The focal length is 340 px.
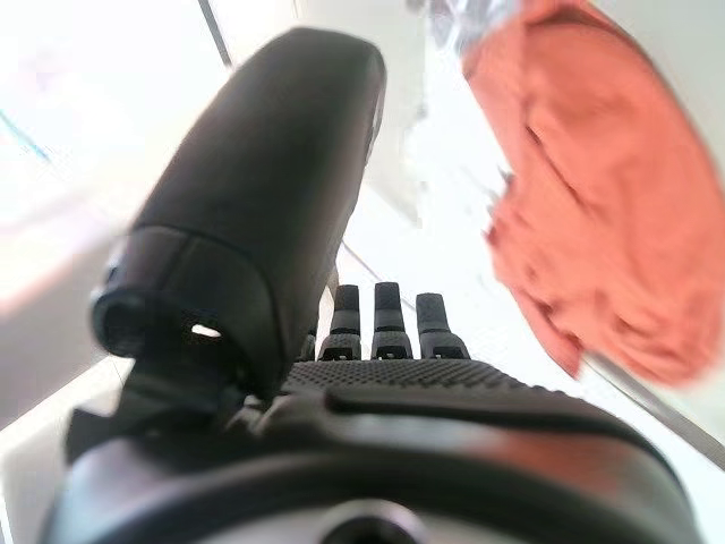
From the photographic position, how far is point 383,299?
154mm

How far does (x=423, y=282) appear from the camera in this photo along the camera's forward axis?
0.597m

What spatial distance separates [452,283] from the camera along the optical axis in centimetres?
51.4

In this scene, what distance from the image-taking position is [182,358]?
54 millimetres

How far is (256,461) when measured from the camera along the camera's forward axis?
0.152 feet

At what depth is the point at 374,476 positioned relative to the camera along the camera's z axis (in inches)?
1.79

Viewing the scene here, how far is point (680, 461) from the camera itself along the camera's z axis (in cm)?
34.8

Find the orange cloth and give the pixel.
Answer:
[588,227]

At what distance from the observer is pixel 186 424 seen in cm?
5.0
